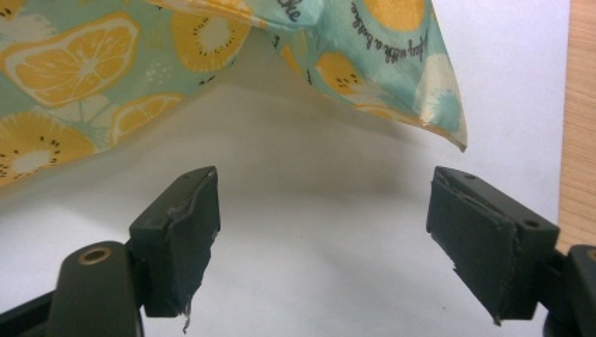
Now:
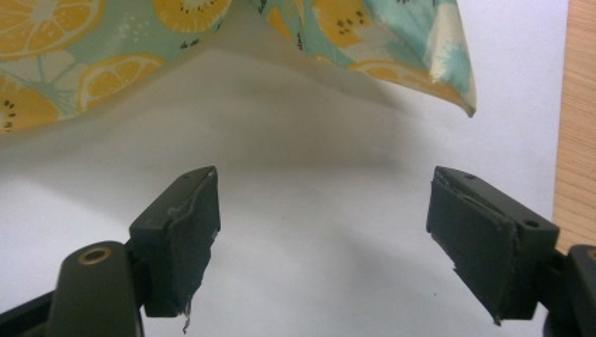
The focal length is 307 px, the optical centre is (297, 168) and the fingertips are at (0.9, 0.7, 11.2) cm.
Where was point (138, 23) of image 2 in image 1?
[163, 67]
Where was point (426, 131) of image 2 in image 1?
[430, 160]
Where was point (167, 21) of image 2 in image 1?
[188, 64]
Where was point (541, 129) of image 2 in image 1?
[545, 150]
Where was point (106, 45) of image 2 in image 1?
[135, 88]
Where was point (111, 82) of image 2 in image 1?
[139, 118]
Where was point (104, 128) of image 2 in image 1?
[130, 159]
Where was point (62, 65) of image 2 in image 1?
[98, 106]
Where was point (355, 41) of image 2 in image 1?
[353, 92]
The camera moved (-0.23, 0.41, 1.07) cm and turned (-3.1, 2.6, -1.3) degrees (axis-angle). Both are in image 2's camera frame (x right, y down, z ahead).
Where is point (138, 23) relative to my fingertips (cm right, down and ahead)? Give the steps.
Same point in image 1: (163, 67)
Lens distortion: small, but there's too little parallax to triangulate reliably
Depth by eye ≈ 13.1 cm
Right of the camera ≈ -6.9 cm
Down from the camera ≈ -6.3 cm
From the fingertips = (right, down, depth) − fingertips = (-6.9, -6.3, 13.1) − (0.9, 0.7, 11.2) = (-7.8, -7.0, 1.9) cm
If I closed now, would that point be between the fingertips? no
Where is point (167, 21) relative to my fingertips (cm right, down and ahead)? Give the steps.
Same point in image 1: (188, 64)
Lens distortion: small
Corrected for the turn = (188, 64) rotated by (3.1, -2.6, 1.3) degrees = (172, 40)
Shift in y = 40 − 21 = 19 px
Pixels from centre = 40 − 168 = -128 px
Depth = (focal length × move down − pixels from centre × move ahead) ÷ shift = (307 × 0.41 − (-128) × 1.07) ÷ 19 = (125.87 − (-136.96)) ÷ 19 = 262.83 ÷ 19 = 13.8 cm
Right of the camera = (x − centre x) × depth ÷ focal length = (167 − 297) × 13.8 ÷ 307 = -5.8 cm
Down from the camera = (y − centre y) × depth ÷ focal length = (21 − 168) × 13.8 ÷ 307 = -6.6 cm
From the fingertips = (right, down, depth) − fingertips = (-5.8, -6.6, 13.8) − (0.9, 0.7, 11.2) = (-6.7, -7.3, 2.6) cm
If I closed now, would that point be between the fingertips? no
